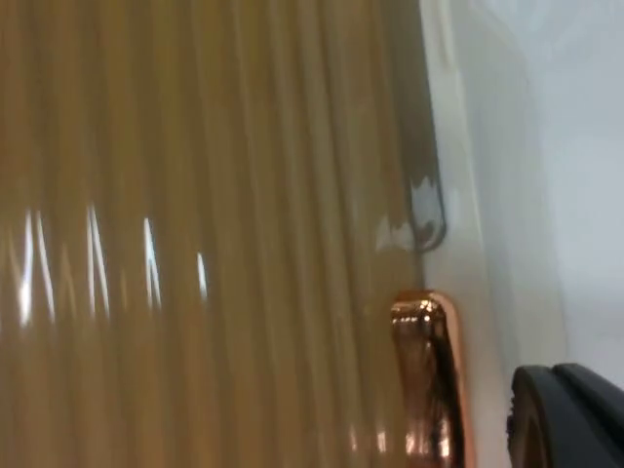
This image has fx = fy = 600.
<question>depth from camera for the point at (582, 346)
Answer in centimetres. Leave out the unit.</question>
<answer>25.0</answer>
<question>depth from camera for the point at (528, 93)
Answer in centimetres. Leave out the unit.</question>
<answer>26.2</answer>
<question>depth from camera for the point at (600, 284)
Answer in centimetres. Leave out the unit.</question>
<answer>24.7</answer>
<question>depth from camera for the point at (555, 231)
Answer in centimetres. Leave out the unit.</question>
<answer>25.6</answer>
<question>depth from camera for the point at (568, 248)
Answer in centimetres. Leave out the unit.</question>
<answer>25.3</answer>
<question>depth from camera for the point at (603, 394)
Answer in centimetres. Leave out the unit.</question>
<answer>10.1</answer>
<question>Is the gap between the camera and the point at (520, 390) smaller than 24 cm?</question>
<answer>yes</answer>
